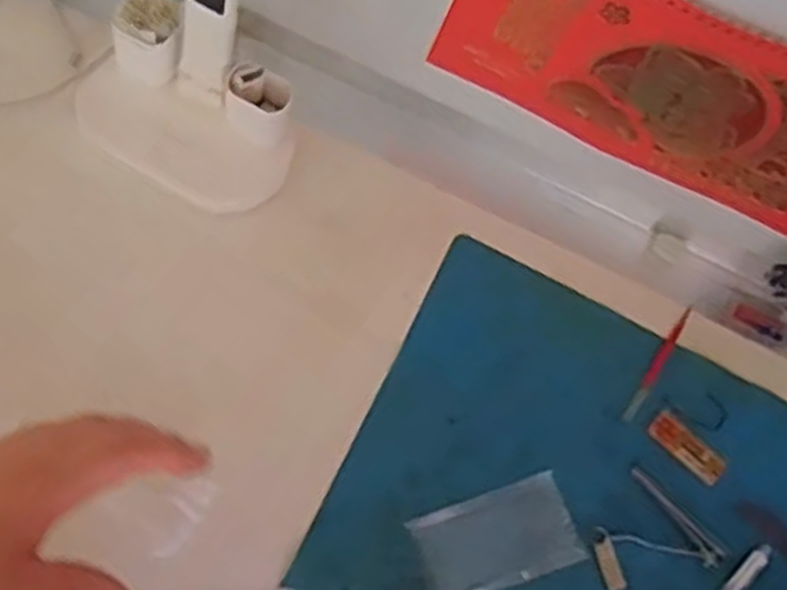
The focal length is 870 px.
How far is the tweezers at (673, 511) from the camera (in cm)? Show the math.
Opposite edges: (630, 469), (721, 564)
Actual span across the view ≈ 8.7 cm
Span in pixels = √((721 − 630)² + (564 − 469)²) = 132 px
Distance from the camera = focal length × actual span / span in pixels = 870 × 8.7 / 132 = 57.3 cm
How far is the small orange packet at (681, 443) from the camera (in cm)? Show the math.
Opposite edges: (653, 417), (721, 478)
Actual span across the view ≈ 6.3 cm
Span in pixels = √((721 − 653)² + (478 − 417)²) = 91 px
Distance from the camera = focal length × actual span / span in pixels = 870 × 6.3 / 91 = 60.2 cm
